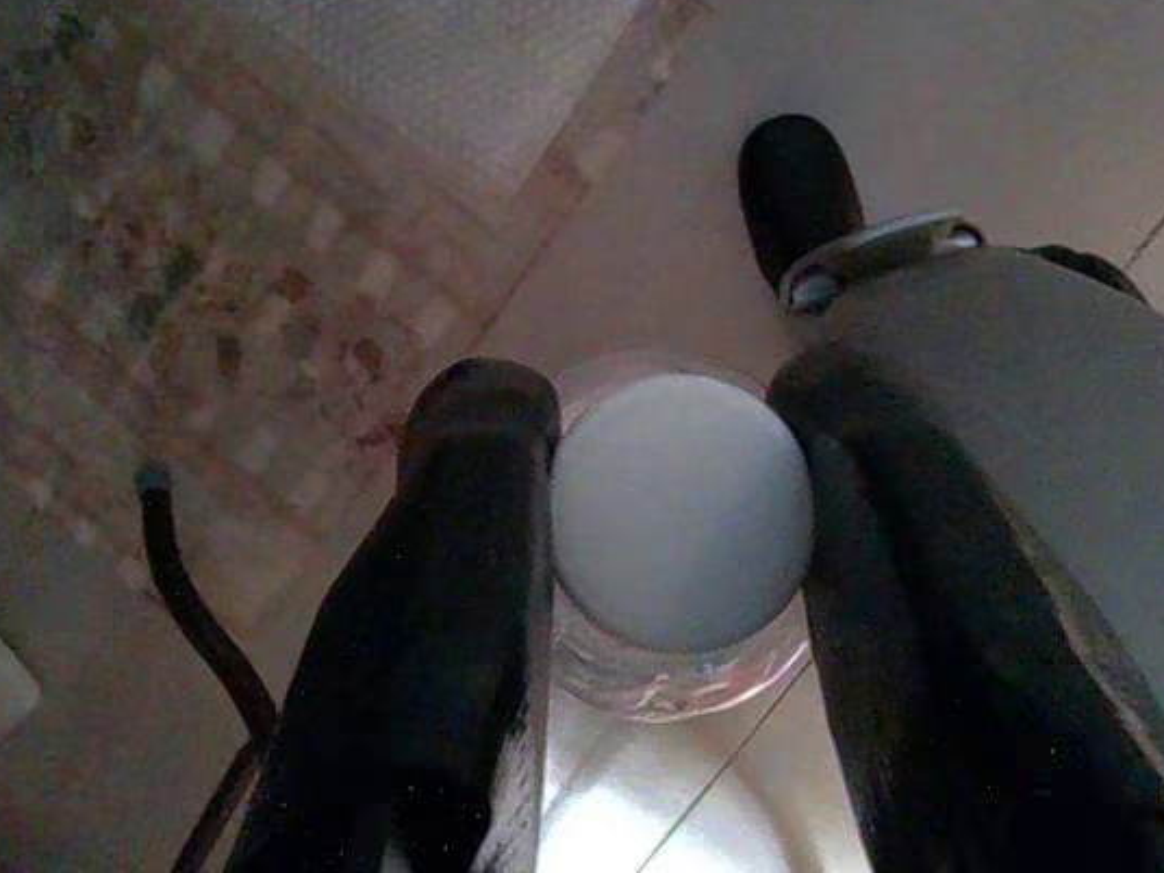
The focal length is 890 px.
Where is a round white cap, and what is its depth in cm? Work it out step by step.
Position in the image: (678, 483)
Edges: (681, 376), (681, 650)
Apparent span = 650 - 376 = 274 px
Actual span ≈ 2.6 cm
Distance = focal length * actual span / apparent span = 890 * 2.6 / 274 = 8.4 cm
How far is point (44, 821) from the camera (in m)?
0.824
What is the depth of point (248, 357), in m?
0.660
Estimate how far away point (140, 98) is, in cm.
62.4
